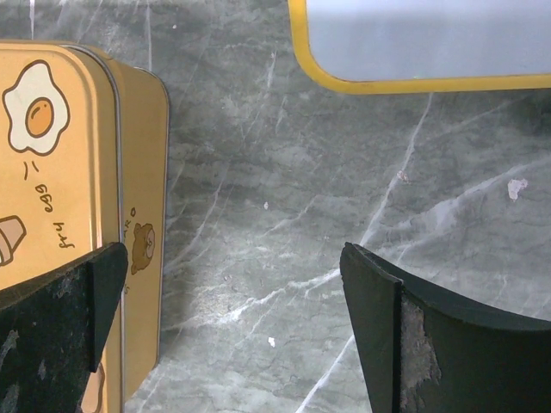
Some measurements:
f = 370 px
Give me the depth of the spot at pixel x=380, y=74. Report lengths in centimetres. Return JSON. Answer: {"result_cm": 13.5}
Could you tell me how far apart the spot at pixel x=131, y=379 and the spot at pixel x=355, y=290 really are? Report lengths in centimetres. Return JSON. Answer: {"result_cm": 12.6}
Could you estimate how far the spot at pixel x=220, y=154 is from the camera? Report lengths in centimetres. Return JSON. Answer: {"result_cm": 19.4}
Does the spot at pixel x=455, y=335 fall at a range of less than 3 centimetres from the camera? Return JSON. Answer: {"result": false}
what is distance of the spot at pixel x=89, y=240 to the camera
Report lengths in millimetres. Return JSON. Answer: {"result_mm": 138}
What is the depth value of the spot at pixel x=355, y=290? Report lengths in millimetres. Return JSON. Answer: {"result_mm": 131}
